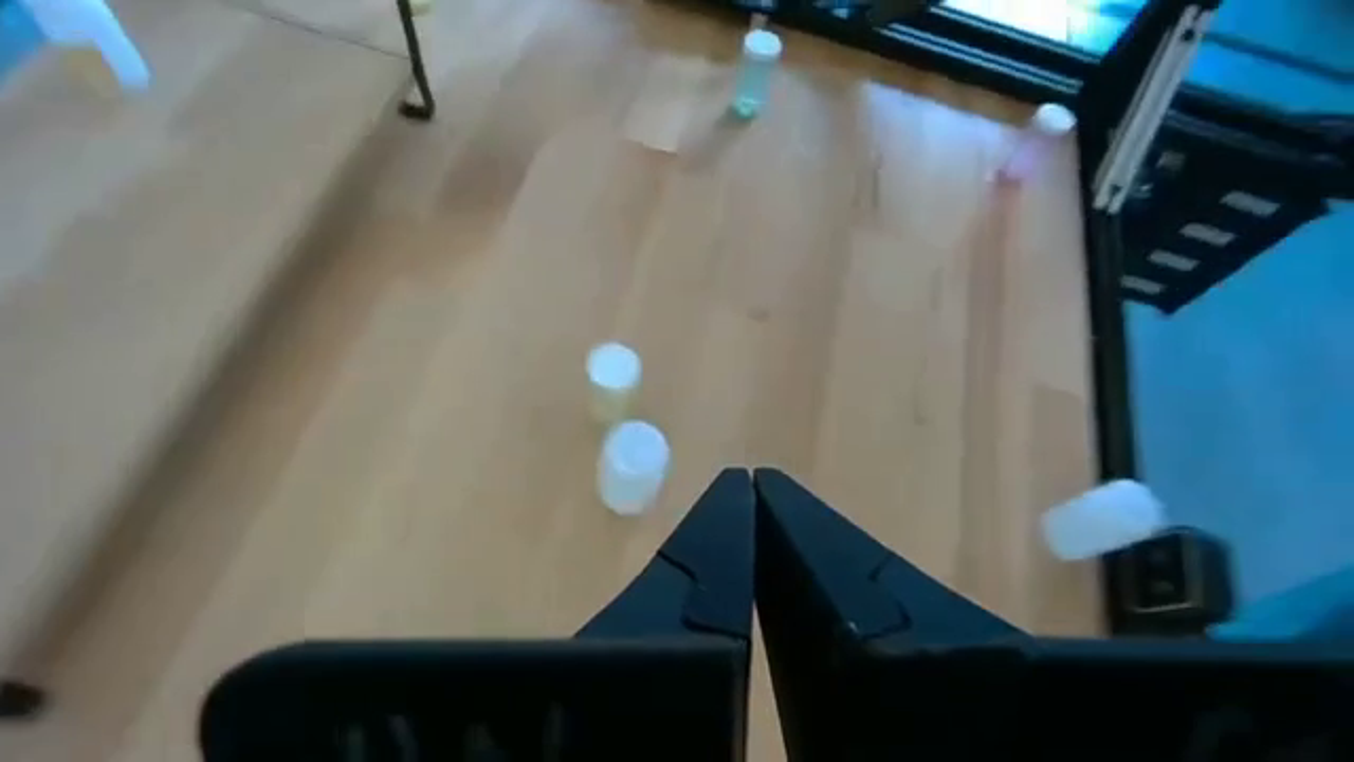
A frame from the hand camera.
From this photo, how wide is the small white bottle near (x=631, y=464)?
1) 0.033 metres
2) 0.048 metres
1) 0.033 metres

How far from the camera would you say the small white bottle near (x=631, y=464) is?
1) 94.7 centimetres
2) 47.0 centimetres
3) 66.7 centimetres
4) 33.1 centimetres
4) 33.1 centimetres

